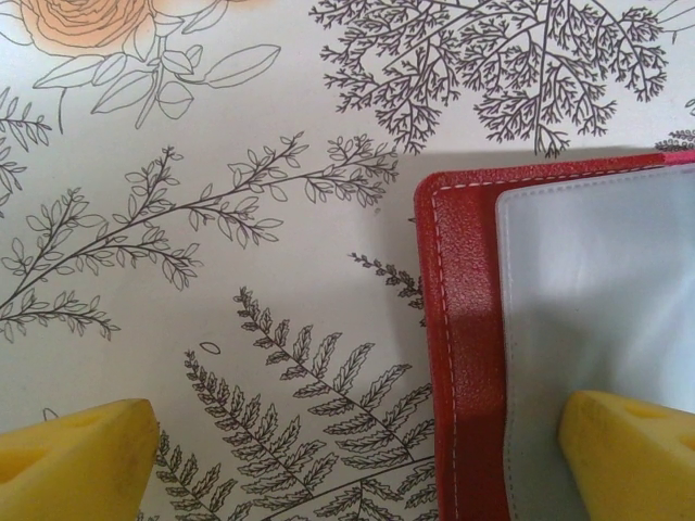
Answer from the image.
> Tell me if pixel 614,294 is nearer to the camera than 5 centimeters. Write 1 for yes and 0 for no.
0
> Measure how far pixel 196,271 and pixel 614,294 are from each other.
9.4 centimeters
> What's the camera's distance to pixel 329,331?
10.0 centimeters
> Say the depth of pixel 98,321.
10.3 centimeters
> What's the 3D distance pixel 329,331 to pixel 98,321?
5.7 centimeters
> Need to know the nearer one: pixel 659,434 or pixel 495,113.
pixel 659,434
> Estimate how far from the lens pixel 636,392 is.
9.1 centimeters
